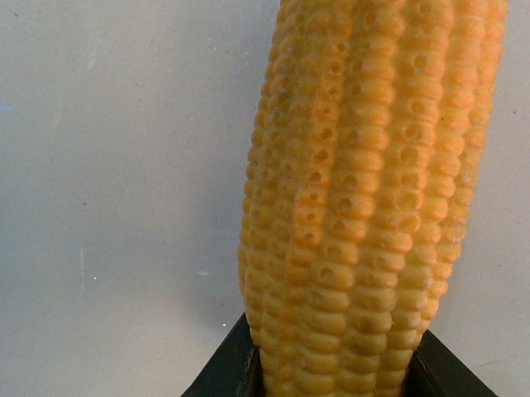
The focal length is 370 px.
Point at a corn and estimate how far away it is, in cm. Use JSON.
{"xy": [375, 103], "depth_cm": 6.1}
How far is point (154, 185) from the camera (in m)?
0.12
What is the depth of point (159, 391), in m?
0.14
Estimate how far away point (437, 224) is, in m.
0.07
